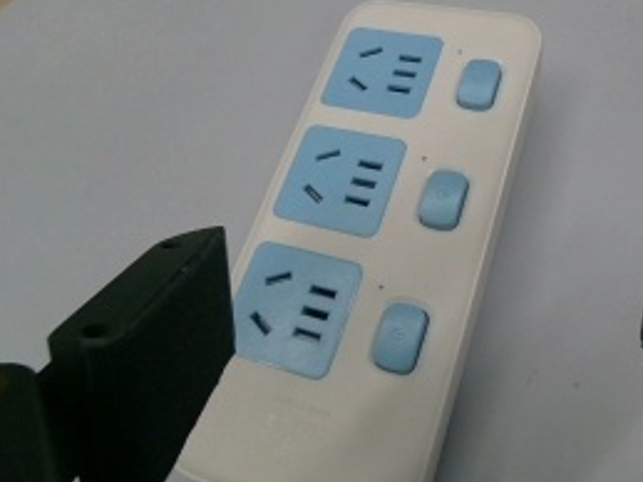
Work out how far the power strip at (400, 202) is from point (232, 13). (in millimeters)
Roughly 147 millimeters in a straight line.
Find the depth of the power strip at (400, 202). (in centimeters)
It's 15.8 centimeters away.
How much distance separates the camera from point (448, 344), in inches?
Somewhere near 5.4 inches.
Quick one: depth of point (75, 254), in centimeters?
Its depth is about 22.1 centimeters.
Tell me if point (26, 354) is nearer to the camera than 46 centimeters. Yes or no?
Yes.
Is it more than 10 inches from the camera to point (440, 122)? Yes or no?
No.
